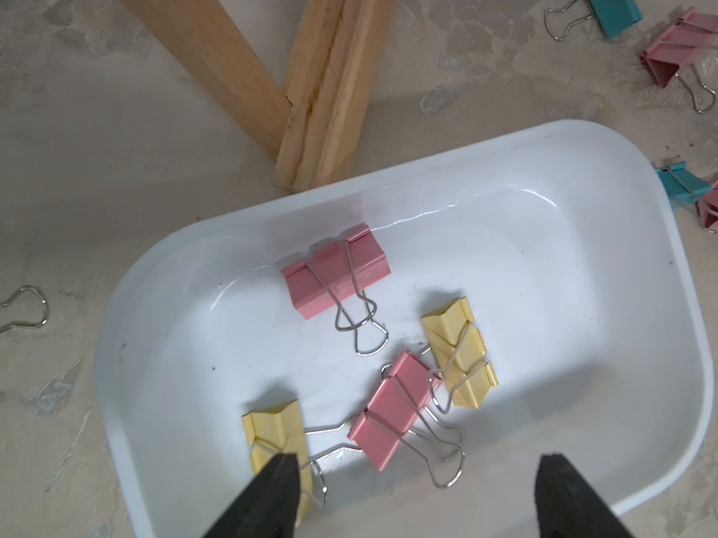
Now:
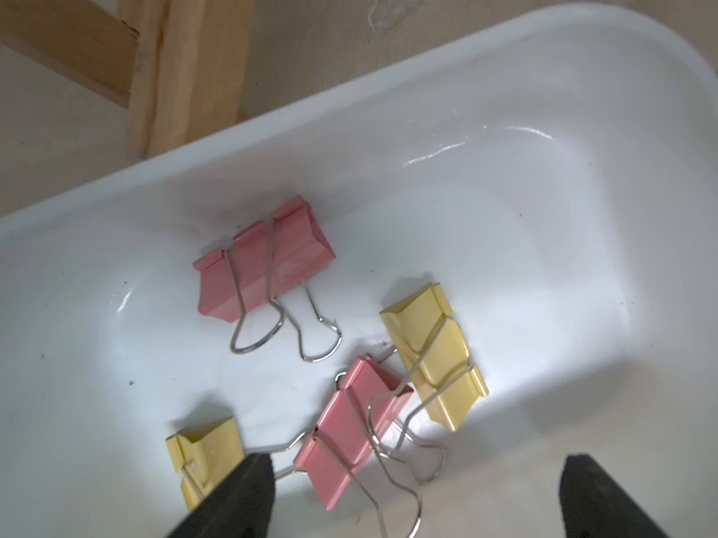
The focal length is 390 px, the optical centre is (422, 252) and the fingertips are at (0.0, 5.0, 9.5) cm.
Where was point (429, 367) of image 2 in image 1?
[460, 358]
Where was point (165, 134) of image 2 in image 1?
[316, 173]
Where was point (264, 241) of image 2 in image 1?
[340, 257]
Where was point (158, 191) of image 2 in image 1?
[293, 216]
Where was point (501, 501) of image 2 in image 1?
[507, 469]
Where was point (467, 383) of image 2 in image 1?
[483, 375]
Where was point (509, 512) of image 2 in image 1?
[513, 477]
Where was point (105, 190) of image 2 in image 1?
[260, 213]
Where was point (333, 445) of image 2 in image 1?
[382, 420]
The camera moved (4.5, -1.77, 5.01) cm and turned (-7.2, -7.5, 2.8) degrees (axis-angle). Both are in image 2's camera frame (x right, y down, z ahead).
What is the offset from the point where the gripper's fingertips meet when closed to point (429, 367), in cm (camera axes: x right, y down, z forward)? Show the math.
Match in image 1: (460, 358)
Lens distortion: small
Without the rotation = (460, 358) rotated by (7.2, 7.5, -2.8) degrees = (515, 305)
Parallax in x = 515 - 429 = 86 px
Pixels from centre = 515 - 422 = 93 px
Depth = (focal length * move right - pixels from centre * move ahead) / parallax = (390 * 4.5 - 93 * 5.01) / 86 = (1755 - 465.93) / 86 = 1289.07 / 86 = 15.0 cm
Right of the camera ≈ 0.3 cm
Down from the camera ≈ 4.1 cm
From the fingertips = (right, down, depth) - fingertips = (0.3, 4.1, 15.0) - (0.0, 5.0, 9.5) = (0.3, -0.9, 5.5) cm
Between the fingers? no
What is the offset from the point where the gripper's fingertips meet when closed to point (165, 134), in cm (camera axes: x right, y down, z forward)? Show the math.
Match in image 1: (316, 173)
Lens distortion: small
Without the rotation = (316, 173) rotated by (7.2, 7.5, -2.8) degrees = (362, 127)
Parallax in x = 362 - 165 = 197 px
Pixels from centre = 362 - 422 = -60 px
Depth = (focal length * move right - pixels from centre * move ahead) / parallax = (390 * 4.5 - (-60) * 5.01) / 197 = (1755 - (-300.6)) / 197 = 2055.6 / 197 = 10.4 cm
Right of the camera ≈ -6.8 cm
Down from the camera ≈ -3.0 cm
From the fingertips = (right, down, depth) - fingertips = (-6.8, -3.0, 10.4) - (0.0, 5.0, 9.5) = (-6.8, -8.0, 0.9) cm
Between the fingers? no
